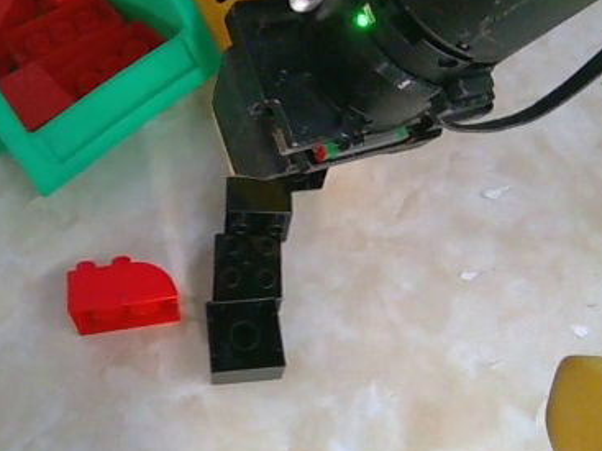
<question>To grasp the square black brick near 245,343, what opening width is needed?</question>
<answer>3.1cm</answer>
<question>Estimate the camera's range to the square black brick near 245,343.</question>
<answer>27.6cm</answer>
<question>need width of the red lego near 125,294</question>
<answer>4.5cm</answer>
